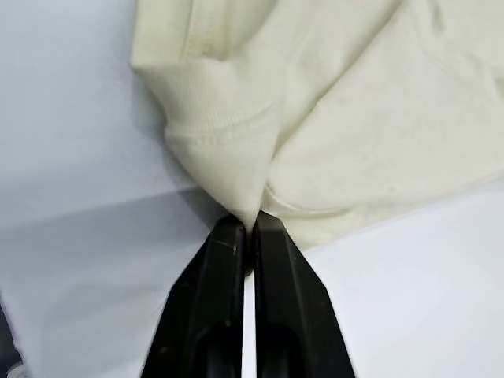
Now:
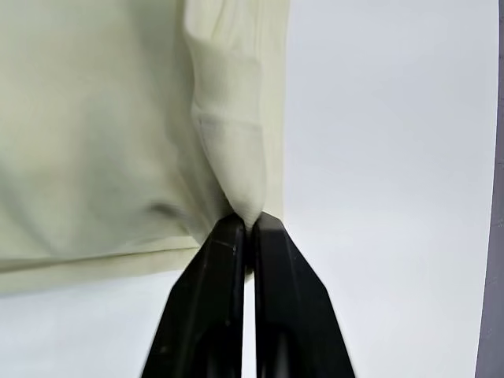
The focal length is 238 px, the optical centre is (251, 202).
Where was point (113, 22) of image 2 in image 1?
out of view
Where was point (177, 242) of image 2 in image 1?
out of view
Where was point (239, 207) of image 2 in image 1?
moved
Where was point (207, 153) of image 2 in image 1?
moved
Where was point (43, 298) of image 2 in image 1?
out of view
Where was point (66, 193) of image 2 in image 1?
out of view
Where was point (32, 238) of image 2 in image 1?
out of view
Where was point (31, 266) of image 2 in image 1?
out of view
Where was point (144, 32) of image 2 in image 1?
out of view
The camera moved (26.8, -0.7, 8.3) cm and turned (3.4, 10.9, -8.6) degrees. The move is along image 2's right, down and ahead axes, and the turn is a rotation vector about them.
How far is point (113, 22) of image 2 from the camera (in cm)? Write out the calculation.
Same point in image 1: out of view, so can't triangulate
Depth by eye ~ 10.0 cm
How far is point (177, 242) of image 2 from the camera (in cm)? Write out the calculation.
Same point in image 1: out of view, so can't triangulate
Depth by eye ~ 10.3 cm
